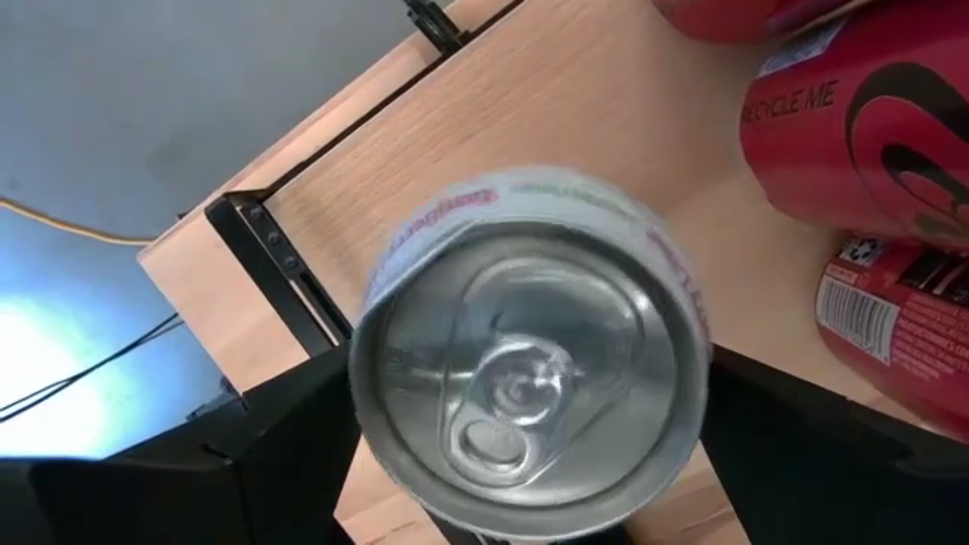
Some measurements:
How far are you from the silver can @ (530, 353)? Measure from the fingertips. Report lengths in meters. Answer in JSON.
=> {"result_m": 0.033}
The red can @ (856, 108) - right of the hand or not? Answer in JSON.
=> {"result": true}
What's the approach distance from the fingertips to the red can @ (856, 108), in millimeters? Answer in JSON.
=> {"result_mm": 15}
